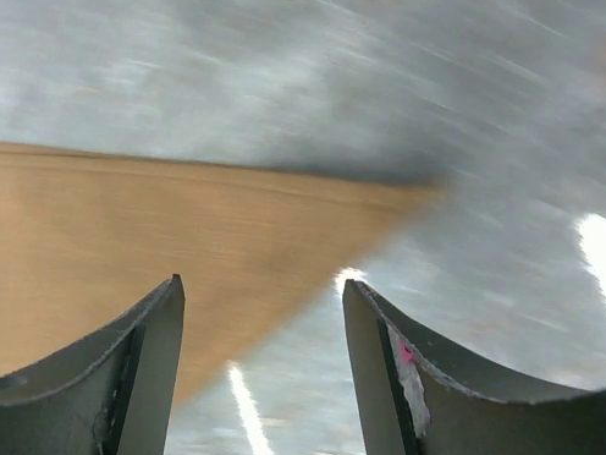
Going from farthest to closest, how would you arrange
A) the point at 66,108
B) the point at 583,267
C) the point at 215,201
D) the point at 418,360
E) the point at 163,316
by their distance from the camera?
1. the point at 66,108
2. the point at 215,201
3. the point at 583,267
4. the point at 163,316
5. the point at 418,360

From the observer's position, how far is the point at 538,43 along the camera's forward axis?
208 millimetres

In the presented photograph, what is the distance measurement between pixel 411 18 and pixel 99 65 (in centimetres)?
20.9

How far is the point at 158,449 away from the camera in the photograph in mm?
113

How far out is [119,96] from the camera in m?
0.309

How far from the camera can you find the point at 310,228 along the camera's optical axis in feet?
0.840

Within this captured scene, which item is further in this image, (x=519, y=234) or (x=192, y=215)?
(x=192, y=215)

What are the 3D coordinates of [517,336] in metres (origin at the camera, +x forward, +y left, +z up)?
(0.218, -0.095, -0.048)

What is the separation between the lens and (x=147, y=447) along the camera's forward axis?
0.334 ft

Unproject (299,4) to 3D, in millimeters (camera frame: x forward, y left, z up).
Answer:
(252, 2, 118)

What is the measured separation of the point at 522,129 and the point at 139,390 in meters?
0.189

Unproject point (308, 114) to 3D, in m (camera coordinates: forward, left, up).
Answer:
(0.254, -0.003, 0.060)

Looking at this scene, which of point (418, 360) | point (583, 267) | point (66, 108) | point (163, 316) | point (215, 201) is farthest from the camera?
point (66, 108)

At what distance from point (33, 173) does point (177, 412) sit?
8.17 inches

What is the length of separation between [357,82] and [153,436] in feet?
0.626

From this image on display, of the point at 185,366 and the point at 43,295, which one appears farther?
the point at 43,295

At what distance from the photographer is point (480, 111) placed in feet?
0.718

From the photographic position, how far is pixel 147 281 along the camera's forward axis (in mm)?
307

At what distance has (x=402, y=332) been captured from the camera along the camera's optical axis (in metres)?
0.101

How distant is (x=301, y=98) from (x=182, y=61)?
8.5 cm

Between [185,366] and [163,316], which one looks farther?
[185,366]

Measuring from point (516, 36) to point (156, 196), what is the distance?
0.214 metres

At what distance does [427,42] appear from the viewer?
227mm
